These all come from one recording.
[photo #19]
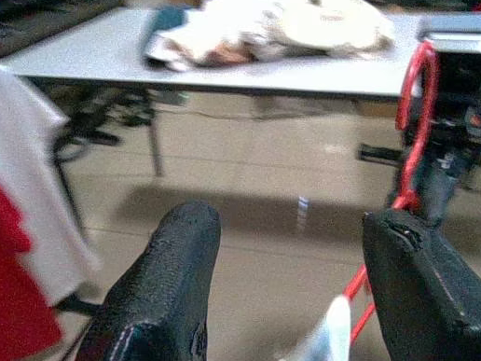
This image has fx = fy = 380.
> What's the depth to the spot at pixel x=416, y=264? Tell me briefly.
6.8 cm.
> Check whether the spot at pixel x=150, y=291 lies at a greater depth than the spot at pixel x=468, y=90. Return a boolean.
False
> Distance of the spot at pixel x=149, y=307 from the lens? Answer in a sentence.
I'd estimate 6.0 cm.
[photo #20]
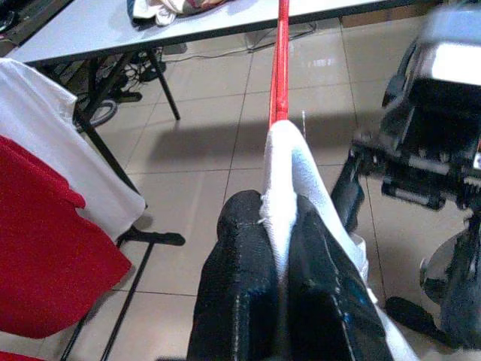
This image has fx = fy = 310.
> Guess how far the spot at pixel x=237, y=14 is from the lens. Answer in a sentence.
The spot at pixel x=237, y=14 sits about 65.6 cm away.
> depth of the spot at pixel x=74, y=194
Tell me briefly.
70.0 cm, roughly.
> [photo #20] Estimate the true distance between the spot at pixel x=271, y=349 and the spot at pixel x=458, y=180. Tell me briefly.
Best guess: 14.5 cm.
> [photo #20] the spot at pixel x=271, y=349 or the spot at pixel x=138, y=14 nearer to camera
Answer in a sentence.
The spot at pixel x=271, y=349 is closest.
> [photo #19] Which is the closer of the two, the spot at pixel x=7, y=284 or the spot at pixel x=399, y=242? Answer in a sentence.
The closer one is the spot at pixel x=399, y=242.
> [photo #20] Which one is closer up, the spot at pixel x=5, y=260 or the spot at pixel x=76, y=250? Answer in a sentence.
The spot at pixel x=5, y=260 is nearer.
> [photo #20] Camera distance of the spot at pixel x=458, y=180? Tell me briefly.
15.6 cm from the camera.
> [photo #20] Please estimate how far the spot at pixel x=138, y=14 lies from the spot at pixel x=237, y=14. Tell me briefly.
22.0 cm
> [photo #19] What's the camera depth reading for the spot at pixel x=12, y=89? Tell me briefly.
71.8 cm from the camera.
